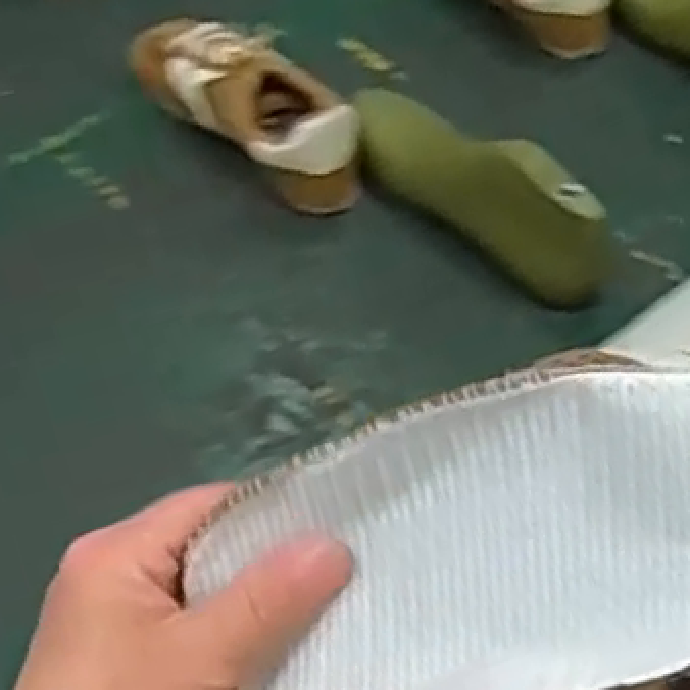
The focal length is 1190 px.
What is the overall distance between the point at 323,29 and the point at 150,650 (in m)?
0.789

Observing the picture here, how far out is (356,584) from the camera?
318mm

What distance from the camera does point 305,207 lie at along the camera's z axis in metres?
0.862

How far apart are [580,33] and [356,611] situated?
30.08 inches

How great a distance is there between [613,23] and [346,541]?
789 millimetres

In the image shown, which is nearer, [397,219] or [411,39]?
[397,219]

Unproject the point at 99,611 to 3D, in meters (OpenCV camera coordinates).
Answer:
(-0.064, 0.070, 0.310)

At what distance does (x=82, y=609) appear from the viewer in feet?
1.019

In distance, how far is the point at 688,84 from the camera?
3.162 ft

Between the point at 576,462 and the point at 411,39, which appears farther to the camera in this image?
the point at 411,39

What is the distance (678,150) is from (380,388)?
1.102 feet

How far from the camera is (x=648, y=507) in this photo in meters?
0.286

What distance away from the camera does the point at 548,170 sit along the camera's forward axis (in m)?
0.786

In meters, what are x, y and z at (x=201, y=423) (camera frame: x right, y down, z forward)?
(-0.089, 0.049, 0.737)

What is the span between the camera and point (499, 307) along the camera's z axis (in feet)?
2.672

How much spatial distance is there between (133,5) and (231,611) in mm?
814

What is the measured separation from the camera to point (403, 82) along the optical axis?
37.76 inches

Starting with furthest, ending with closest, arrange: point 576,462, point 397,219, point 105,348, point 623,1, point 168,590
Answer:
point 623,1 → point 397,219 → point 105,348 → point 168,590 → point 576,462

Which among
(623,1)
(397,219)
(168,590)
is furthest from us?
(623,1)

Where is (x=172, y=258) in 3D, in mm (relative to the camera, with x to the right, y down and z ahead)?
(-118, -59, 822)

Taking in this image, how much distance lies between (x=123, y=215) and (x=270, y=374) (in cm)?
17.6

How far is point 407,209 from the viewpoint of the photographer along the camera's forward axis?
85.3 cm
